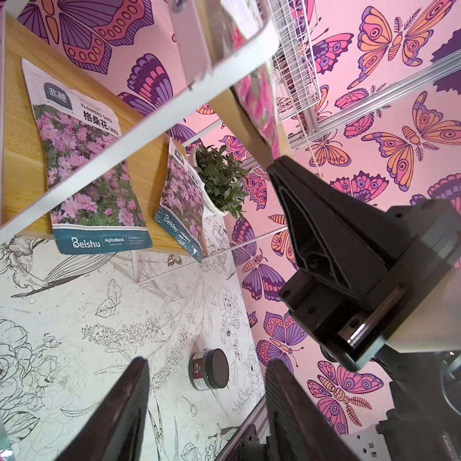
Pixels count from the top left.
In which direction and by how much should the end effector translate sideways to align with the hollyhock packet at pixel (98, 221)? Round it. -> 4 in to the left
The seed bag at pixel (180, 212) — how far ahead of the fingertips along the approach axis? Round it. -> 11 in
From this vantage point, how far off is the hollyhock packet at pixel (98, 221)? Round it. -> 9 in
Is the seed bag at pixel (180, 212) leftward or rightward of the gripper? -> Left
